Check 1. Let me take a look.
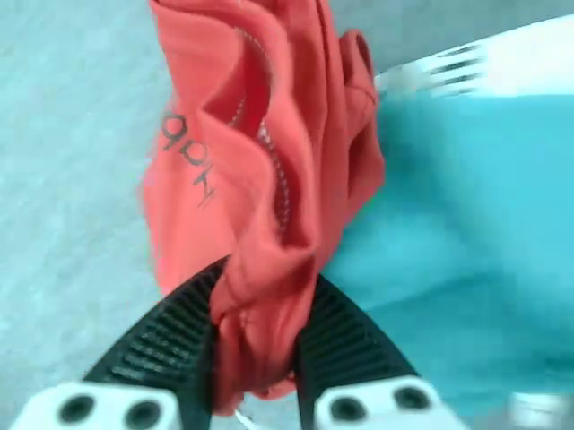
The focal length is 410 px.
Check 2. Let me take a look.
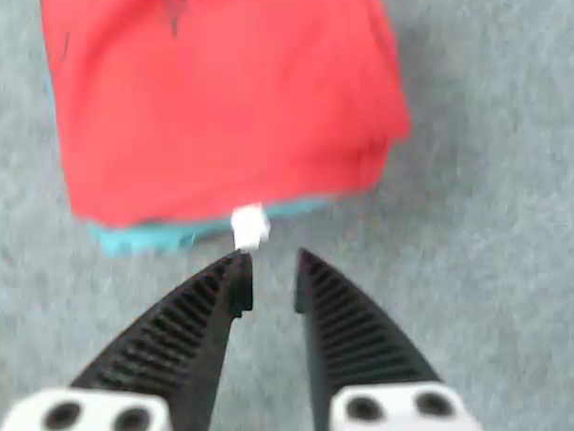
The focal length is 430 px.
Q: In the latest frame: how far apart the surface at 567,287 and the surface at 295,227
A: Approximately 0.205 metres
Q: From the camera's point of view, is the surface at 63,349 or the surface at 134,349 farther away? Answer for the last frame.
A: The surface at 63,349
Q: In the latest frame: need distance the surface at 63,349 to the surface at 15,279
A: Approximately 0.057 metres
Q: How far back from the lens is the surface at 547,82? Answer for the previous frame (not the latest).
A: Approximately 0.168 metres
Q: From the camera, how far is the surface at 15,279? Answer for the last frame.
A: Approximately 0.286 metres
